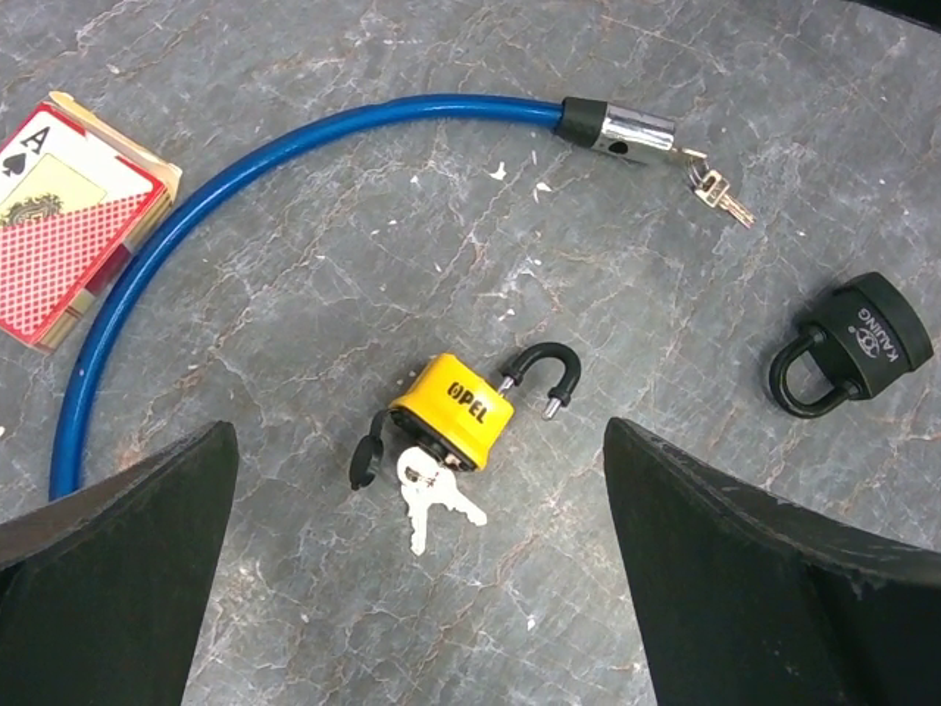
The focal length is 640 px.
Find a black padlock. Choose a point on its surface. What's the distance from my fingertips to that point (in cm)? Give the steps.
Where the fingertips would meet: pixel (417, 434), depth ≈ 14.9 cm
Black padlock: pixel (863, 339), depth ≈ 33.4 cm
Ahead = object depth − fingertip depth = 33.4 − 14.9 = 18.5 cm
Right of the fingertips ≈ 23.3 cm
Down from the fingertips ≈ -2.7 cm
Distance = √(ahead² + right² + down²) = √(18.5² + 23.3² + (-2.7)²) = 29.9 cm
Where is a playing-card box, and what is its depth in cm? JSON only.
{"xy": [24, 249], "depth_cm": 26.7}
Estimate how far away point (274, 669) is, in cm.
27.9
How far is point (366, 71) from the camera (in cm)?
33.3
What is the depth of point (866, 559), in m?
0.071
